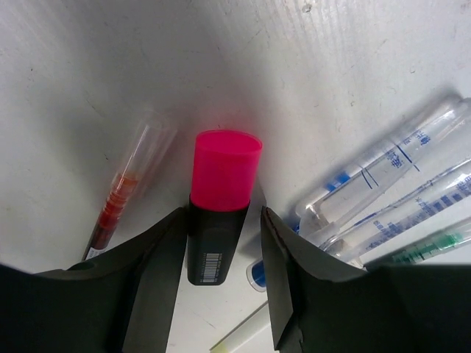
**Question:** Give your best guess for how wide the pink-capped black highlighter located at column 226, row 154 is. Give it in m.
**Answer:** 0.025 m

